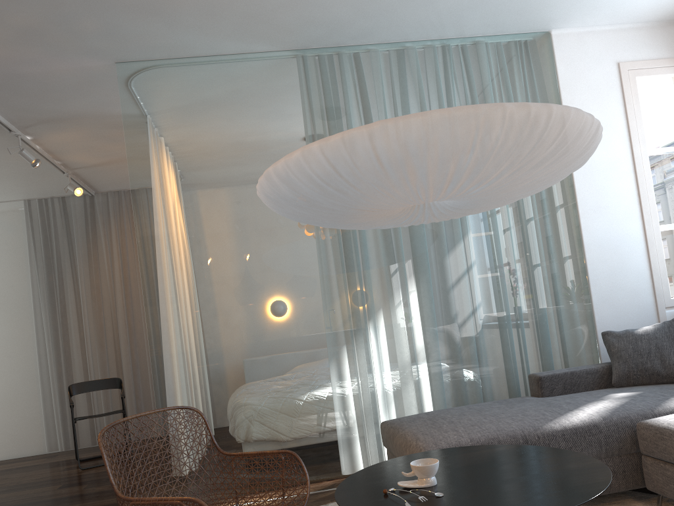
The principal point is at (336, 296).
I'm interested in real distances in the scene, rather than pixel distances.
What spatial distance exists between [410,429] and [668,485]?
3.82ft

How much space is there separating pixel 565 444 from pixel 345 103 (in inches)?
95.7

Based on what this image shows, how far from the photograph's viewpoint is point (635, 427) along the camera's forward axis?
8.66 feet

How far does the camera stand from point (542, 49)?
155 inches

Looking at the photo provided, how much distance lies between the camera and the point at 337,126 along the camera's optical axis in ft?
12.3

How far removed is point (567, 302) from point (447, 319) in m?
0.83

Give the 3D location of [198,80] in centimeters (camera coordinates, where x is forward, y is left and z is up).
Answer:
(365, 87, 136)

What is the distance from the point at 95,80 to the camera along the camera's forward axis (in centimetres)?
380

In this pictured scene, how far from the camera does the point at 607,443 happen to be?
103 inches

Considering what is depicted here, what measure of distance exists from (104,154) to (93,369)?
2.38 meters

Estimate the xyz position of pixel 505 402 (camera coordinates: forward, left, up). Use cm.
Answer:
(334, -97, -60)

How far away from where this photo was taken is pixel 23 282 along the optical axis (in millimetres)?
6583

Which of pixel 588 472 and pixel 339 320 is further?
pixel 339 320

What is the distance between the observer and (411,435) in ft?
9.45

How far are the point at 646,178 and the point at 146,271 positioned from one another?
132 inches

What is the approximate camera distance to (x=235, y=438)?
11.6 ft

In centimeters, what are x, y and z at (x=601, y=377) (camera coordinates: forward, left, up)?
(346, -157, -48)

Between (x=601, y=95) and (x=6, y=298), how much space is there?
6.26 meters

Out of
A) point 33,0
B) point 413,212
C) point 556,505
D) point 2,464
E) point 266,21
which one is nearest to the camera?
point 556,505

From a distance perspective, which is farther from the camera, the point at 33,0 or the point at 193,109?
the point at 193,109

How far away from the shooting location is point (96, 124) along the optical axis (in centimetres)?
453

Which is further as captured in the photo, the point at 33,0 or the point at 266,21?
the point at 266,21

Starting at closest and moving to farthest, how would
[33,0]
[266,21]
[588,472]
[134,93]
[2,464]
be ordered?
[588,472], [33,0], [266,21], [134,93], [2,464]
